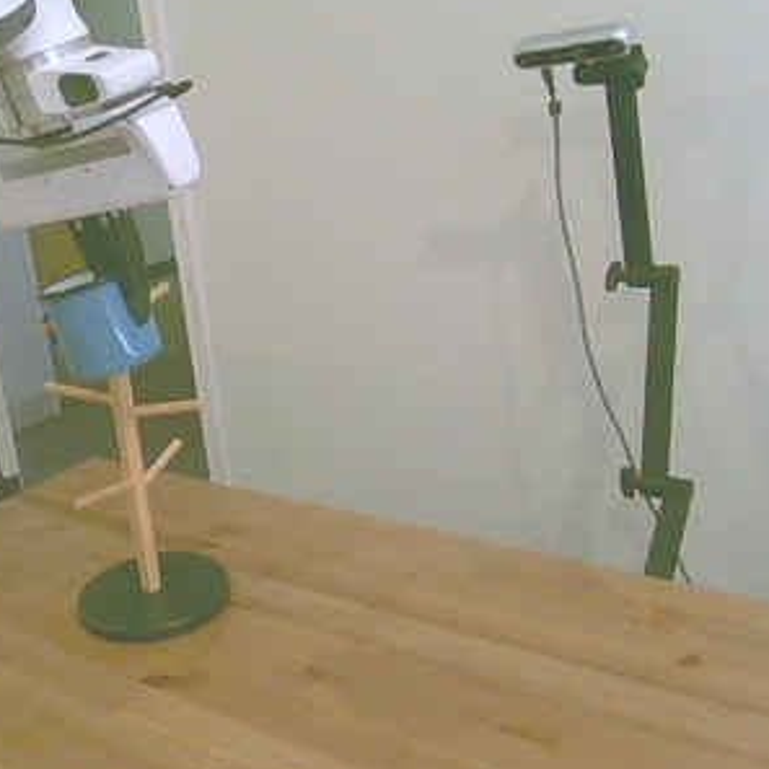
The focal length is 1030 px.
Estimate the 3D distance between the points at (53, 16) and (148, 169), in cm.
12.6
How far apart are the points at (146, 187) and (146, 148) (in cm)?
3.2
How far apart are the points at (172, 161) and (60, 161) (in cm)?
10.3
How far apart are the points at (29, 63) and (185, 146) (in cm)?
12.3
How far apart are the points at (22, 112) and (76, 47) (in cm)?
6.1
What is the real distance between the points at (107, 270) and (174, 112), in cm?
14.5
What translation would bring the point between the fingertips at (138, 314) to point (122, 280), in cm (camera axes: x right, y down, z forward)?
-1.0, -2.6, -2.5
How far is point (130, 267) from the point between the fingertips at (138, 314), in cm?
4.6
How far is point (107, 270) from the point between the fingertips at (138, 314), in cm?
4.6
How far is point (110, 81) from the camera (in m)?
0.702
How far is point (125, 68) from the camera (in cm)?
71.5
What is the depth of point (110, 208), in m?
0.782
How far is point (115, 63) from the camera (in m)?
0.722
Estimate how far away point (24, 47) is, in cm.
71.8
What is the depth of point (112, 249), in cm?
80.0
